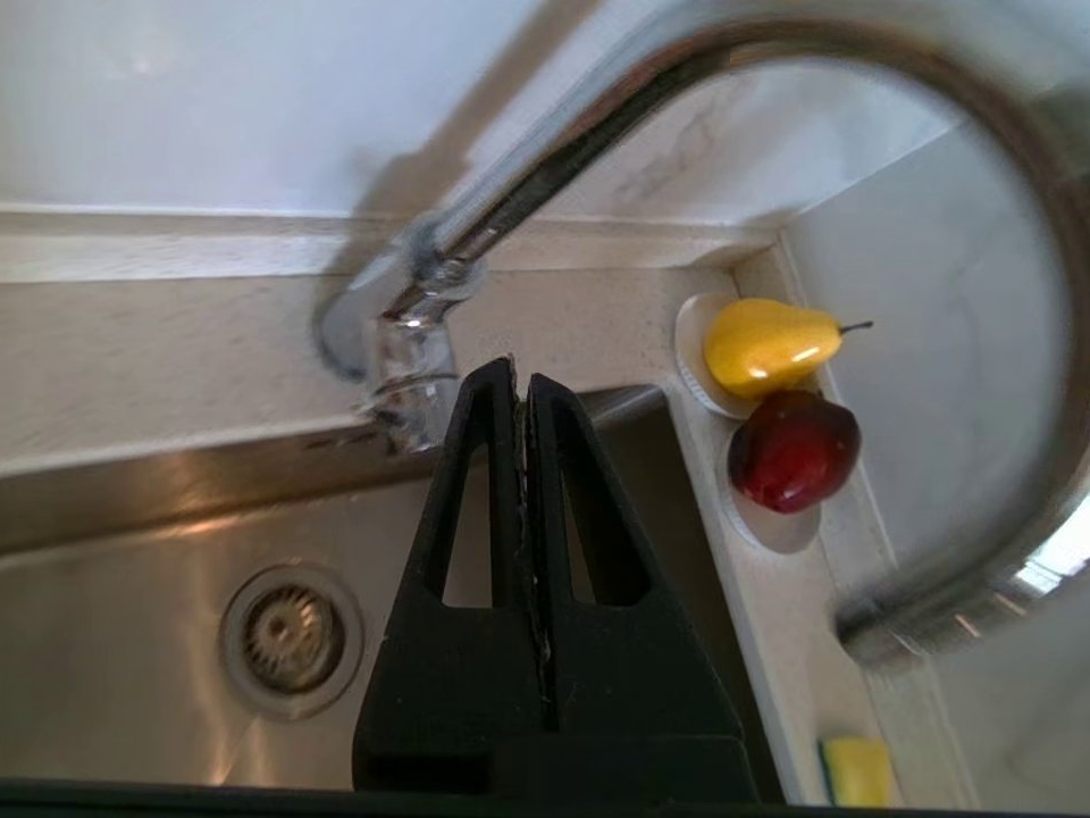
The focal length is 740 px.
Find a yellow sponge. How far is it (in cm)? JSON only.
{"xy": [855, 757], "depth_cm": 51.9}
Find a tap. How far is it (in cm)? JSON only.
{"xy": [925, 43], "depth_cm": 17.9}
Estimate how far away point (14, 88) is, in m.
0.253
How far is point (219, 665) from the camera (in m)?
0.547
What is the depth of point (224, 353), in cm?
39.8
